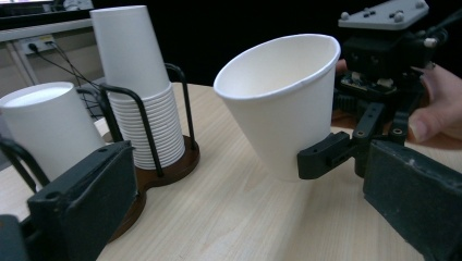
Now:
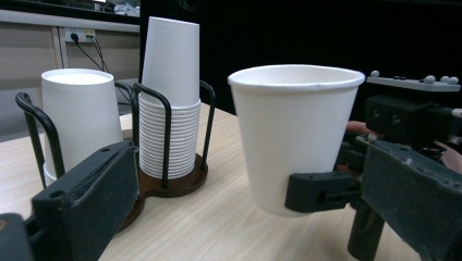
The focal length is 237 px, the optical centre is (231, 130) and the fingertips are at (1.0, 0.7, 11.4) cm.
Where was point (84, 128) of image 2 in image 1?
[60, 144]
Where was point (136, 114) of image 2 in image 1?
[110, 115]
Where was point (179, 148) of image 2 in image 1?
[163, 136]
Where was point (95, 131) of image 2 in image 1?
[74, 142]
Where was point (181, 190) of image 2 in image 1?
[178, 175]
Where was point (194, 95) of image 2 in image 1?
[163, 80]
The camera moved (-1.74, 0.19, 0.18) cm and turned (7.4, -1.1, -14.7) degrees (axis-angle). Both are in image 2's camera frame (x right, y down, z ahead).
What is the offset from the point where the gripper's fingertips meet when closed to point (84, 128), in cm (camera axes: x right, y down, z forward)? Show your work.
Match in image 1: (60, 144)
Lens distortion: small
Corrected for the turn = (60, 144) rotated by (-7.4, 1.1, 14.7) degrees = (64, 131)
Shift in x = 64 - 84 = -20 px
Pixels from centre = 64 - 231 = -167 px
Depth = (focal length × move right - pixels from centre × move ahead) / shift = (237 × (-1.74) - (-167) × 0.18) / (-20) = (-412.38 - (-30.06)) / (-20) = -382.32 / (-20) = 19.1 cm
Right of the camera = (x - centre x) × depth / focal length = (84 - 231) × 19.1 / 237 = -11.8 cm
Down from the camera = (y - centre y) × depth / focal length = (128 - 130) × 19.1 / 237 = -0.2 cm
Offset = (right, down, depth) - fingertips = (-11.8, -0.2, 19.1) - (1.0, 0.7, 11.4) = (-12.8, -0.9, 7.7) cm
Is that point where the fingertips would close? no
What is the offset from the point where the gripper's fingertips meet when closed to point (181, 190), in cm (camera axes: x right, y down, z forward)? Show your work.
Match in image 1: (178, 175)
Lens distortion: small
Corrected for the turn = (178, 175) rotated by (-7.4, 1.1, 14.7) degrees = (167, 192)
Shift in x = 167 - 181 = -14 px
Pixels from centre = 167 - 231 = -64 px
Depth = (focal length × move right - pixels from centre × move ahead) / shift = (237 × (-1.74) - (-64) × 0.18) / (-14) = (-412.38 - (-11.52)) / (-14) = -400.86 / (-14) = 28.6 cm
Right of the camera = (x - centre x) × depth / focal length = (181 - 231) × 28.6 / 237 = -6.0 cm
Down from the camera = (y - centre y) × depth / focal length = (190 - 130) × 28.6 / 237 = 7.2 cm
Offset = (right, down, depth) - fingertips = (-6.0, 7.2, 28.6) - (1.0, 0.7, 11.4) = (-7.0, 6.5, 17.2) cm
Is that point where the fingertips would close? no
